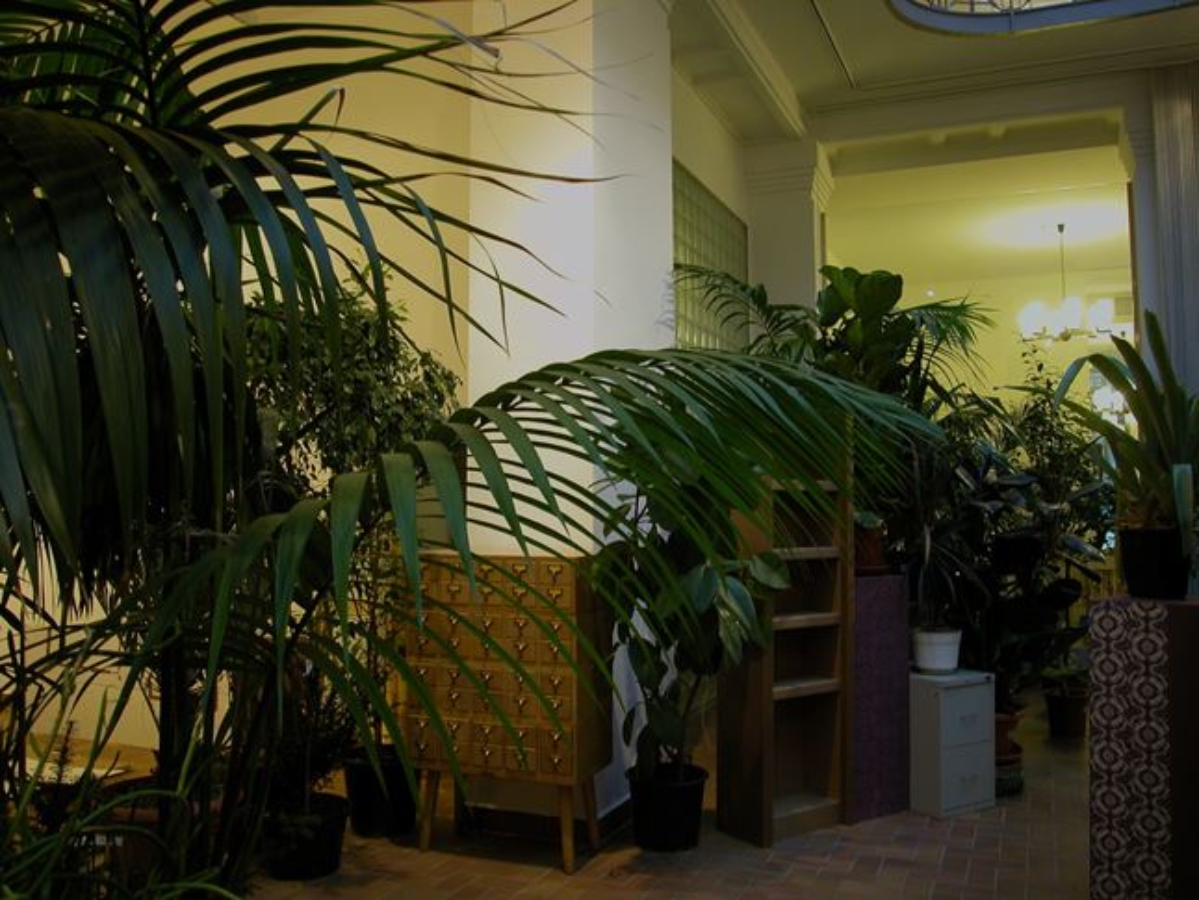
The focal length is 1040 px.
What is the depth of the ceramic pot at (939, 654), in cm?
480.9
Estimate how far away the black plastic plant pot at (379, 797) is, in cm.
441.4
